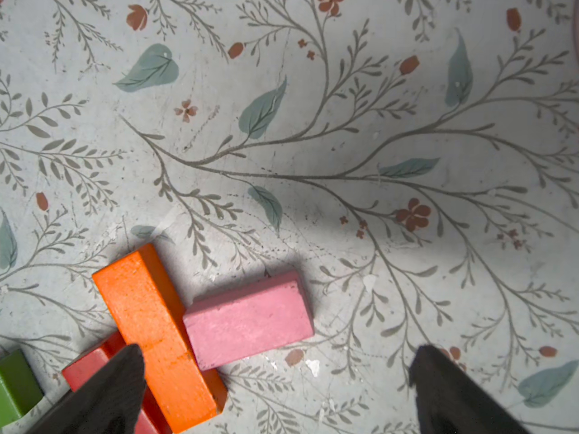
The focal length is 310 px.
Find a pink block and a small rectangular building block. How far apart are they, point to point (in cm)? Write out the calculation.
Pink block: at (252, 319), depth ≈ 14.8 cm
Small rectangular building block: at (137, 290), depth ≈ 15.1 cm
Gap in the image plane ≈ 5.8 cm
Depth gap = 15.1 - 14.8 = 0.3 cm
Total distance = sqrt(gap in the image plane^2 + depth gap^2) = sqrt(5.8^2 + 0.3^2) = 5.8 cm
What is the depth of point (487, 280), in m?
0.154
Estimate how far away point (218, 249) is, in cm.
16.1
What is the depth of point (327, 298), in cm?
16.0
